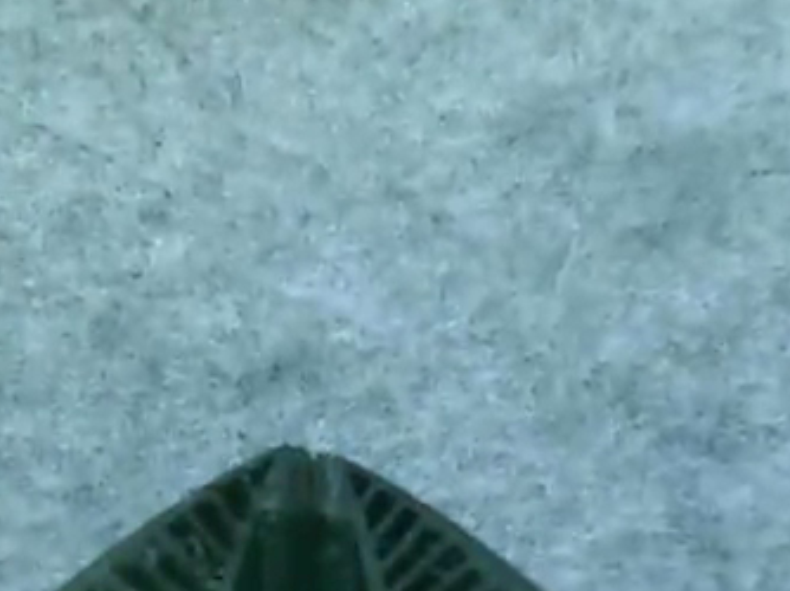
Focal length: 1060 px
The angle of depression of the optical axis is 76 deg.
